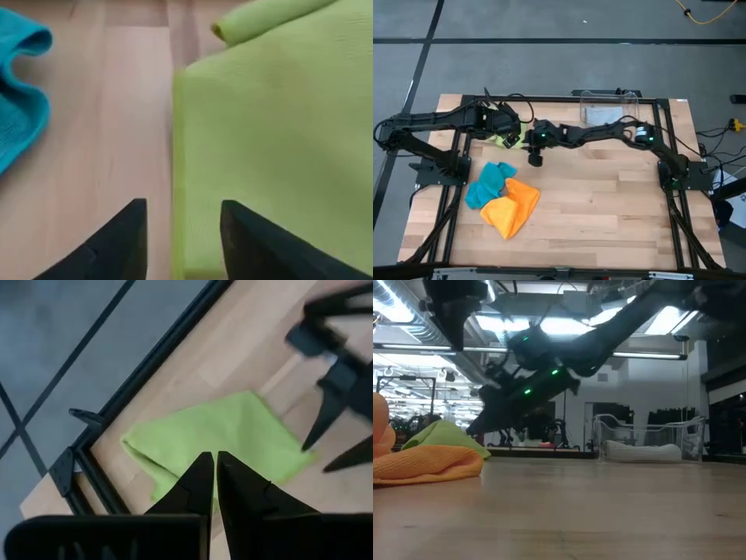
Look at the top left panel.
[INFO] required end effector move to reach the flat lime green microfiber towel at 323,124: right by 7.3cm, up by 1.6cm and forward by 6.9cm
